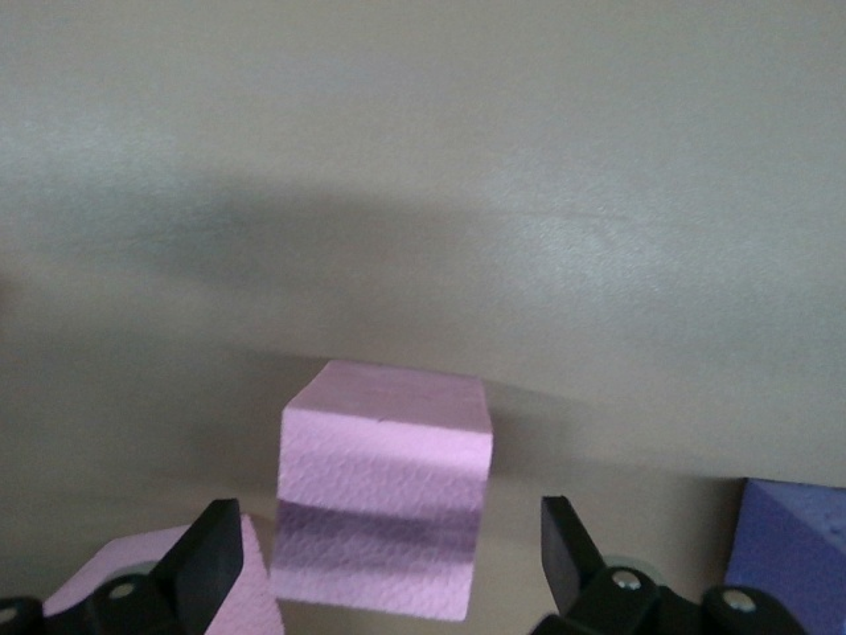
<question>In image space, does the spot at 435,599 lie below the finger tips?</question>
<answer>Yes</answer>
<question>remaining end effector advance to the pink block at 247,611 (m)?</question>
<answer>~0.027m</answer>
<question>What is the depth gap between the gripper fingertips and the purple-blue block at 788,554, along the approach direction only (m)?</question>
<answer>~0.010m</answer>
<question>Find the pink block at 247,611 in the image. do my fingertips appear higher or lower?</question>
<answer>Higher</answer>
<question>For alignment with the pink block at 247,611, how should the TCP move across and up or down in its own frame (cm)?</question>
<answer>5.8cm to the left, 5.7cm down</answer>
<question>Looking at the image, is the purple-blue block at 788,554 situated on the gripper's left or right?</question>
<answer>Right</answer>
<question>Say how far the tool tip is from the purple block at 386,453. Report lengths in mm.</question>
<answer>~31mm</answer>
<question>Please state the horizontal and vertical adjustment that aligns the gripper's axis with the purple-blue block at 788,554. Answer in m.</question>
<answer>0.138m to the right, 0.024m down</answer>
